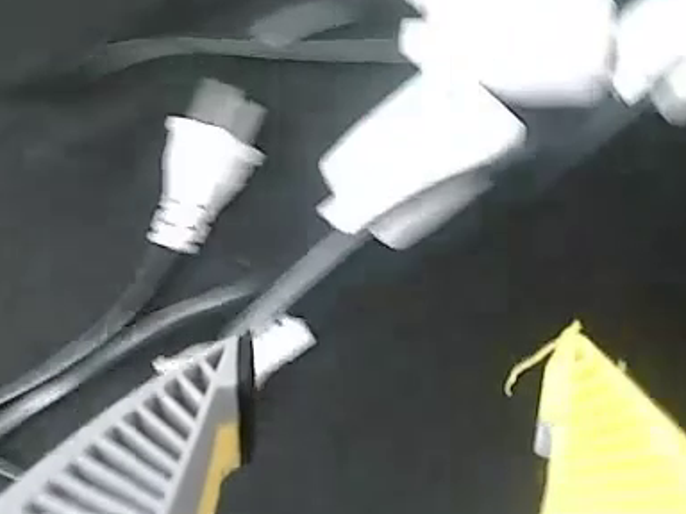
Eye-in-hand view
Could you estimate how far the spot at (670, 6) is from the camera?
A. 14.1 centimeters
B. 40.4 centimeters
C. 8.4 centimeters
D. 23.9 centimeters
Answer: D.
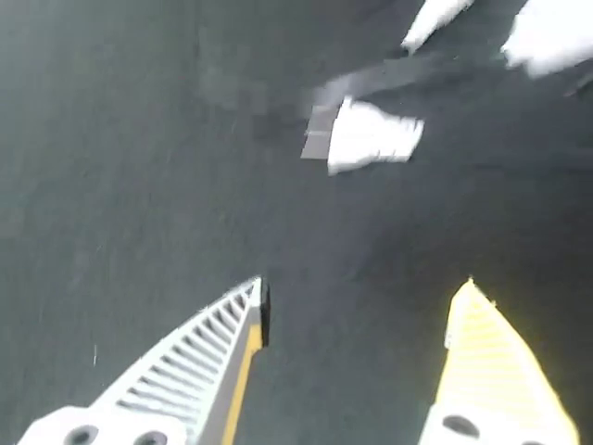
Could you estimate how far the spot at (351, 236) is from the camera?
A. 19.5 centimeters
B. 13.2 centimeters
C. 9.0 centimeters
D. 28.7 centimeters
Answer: A.
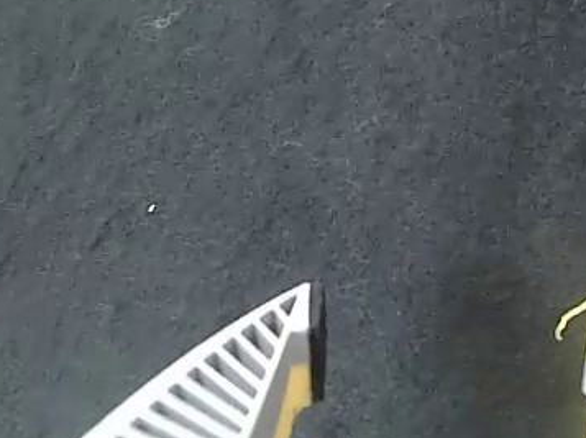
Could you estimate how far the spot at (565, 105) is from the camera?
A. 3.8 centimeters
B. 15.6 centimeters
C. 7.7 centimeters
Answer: B.
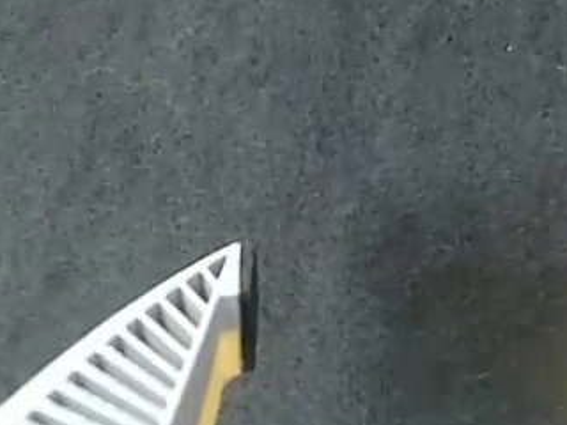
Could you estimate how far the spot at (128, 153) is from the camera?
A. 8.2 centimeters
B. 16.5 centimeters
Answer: B.
